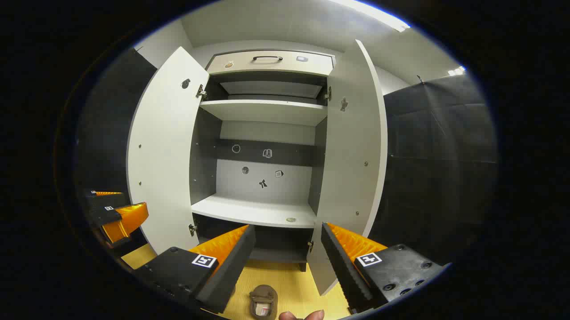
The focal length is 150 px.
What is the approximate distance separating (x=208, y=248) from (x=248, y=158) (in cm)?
65.5

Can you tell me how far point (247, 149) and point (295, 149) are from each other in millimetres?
244

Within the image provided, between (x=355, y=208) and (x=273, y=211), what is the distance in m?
0.383

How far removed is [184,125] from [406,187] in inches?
48.73

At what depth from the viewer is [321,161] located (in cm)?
56.4

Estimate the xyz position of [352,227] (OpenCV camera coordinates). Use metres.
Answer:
(0.123, 0.135, 0.220)

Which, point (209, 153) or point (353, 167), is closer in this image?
point (353, 167)

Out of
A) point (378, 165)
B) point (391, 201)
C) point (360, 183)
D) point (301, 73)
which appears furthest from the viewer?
point (391, 201)

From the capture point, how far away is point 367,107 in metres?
0.206

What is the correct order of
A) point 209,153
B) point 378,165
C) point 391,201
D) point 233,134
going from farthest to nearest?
point 391,201
point 233,134
point 209,153
point 378,165

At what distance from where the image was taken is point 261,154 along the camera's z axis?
2.362 ft

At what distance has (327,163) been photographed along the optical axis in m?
0.412

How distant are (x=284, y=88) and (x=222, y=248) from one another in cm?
68.5

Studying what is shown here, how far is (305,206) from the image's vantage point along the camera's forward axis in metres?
0.634

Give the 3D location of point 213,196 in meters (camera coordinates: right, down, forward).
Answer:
(-0.364, 0.185, 0.629)

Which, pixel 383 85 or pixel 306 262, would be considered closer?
pixel 306 262

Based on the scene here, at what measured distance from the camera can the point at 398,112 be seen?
0.794 metres

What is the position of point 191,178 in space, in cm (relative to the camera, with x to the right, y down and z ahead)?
(-35.6, 6.2, 45.1)

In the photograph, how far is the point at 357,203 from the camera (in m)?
0.223

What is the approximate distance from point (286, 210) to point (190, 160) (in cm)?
43.6

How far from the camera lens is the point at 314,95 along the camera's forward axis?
63.9cm

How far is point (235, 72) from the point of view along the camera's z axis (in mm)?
401

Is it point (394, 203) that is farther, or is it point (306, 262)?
point (394, 203)
